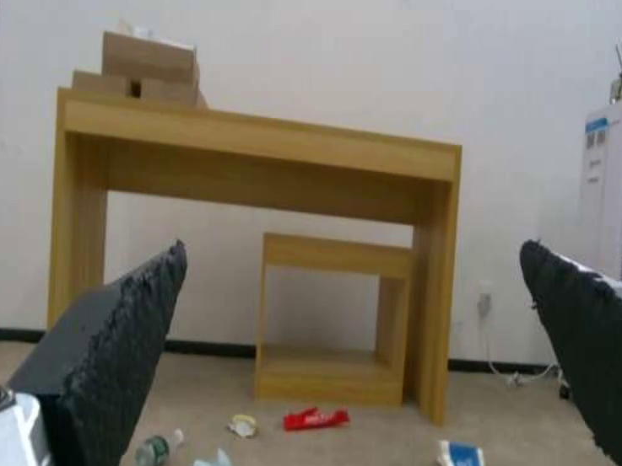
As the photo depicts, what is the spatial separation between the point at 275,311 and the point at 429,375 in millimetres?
803

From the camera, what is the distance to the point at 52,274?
129.8 cm

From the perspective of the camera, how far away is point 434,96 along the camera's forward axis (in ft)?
6.915

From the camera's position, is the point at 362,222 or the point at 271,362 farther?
the point at 362,222

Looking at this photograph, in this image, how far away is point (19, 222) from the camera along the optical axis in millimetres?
1876

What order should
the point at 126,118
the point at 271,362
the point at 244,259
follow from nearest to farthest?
1. the point at 126,118
2. the point at 271,362
3. the point at 244,259

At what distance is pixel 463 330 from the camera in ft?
7.006

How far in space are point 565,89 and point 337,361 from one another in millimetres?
1686

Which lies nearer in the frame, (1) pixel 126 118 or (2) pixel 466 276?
(1) pixel 126 118

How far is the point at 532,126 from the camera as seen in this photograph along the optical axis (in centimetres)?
217.9

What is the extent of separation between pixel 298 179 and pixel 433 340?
0.733 m

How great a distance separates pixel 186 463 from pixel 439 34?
188.6 cm

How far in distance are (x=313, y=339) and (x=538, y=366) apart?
1259 millimetres

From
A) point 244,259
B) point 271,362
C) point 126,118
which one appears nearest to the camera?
point 126,118

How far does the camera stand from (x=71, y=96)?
4.357 ft

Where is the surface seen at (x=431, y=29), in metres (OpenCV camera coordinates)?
(0.619, -0.779, 2.102)

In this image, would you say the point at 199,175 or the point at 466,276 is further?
the point at 466,276

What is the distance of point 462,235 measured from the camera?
2133 mm

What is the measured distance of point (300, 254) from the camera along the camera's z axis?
1552 mm

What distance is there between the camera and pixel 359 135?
1.446 m

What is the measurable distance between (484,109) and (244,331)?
59.51 inches

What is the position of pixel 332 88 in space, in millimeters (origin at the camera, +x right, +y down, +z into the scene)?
(110, -537, 2045)

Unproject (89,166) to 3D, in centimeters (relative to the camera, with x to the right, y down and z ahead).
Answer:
(-79.9, -17.9, 150.0)
